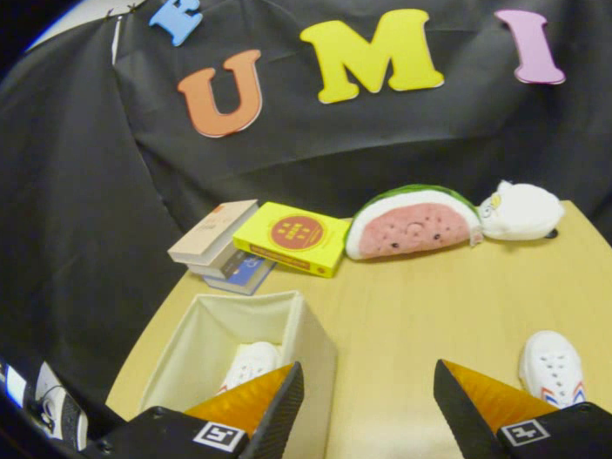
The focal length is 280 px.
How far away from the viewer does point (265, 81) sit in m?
0.769

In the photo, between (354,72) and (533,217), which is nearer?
(533,217)

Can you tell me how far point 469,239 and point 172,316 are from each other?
0.763 m

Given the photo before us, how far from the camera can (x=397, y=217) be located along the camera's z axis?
1.752 feet

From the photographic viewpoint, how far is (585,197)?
563 mm

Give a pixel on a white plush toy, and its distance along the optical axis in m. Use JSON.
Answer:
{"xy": [521, 210], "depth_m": 0.438}

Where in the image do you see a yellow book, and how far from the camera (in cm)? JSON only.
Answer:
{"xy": [292, 238], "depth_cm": 64.0}

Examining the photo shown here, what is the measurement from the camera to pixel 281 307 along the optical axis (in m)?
0.363

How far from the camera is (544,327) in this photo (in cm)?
28.5

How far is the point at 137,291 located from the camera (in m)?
0.934

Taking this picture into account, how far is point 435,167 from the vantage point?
729 mm

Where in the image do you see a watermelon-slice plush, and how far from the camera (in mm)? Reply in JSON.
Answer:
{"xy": [412, 223], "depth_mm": 529}

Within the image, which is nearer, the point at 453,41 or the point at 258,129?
the point at 453,41

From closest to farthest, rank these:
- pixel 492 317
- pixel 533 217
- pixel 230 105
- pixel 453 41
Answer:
pixel 492 317
pixel 533 217
pixel 453 41
pixel 230 105

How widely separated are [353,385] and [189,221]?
3.179 feet

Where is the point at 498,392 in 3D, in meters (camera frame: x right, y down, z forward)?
(0.077, 0.081, 0.078)

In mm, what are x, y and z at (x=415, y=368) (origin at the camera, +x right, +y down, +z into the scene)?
(145, 229, 330)

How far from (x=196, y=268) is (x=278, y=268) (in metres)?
0.218

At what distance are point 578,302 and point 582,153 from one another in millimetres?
615

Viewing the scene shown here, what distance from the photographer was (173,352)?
0.345 metres
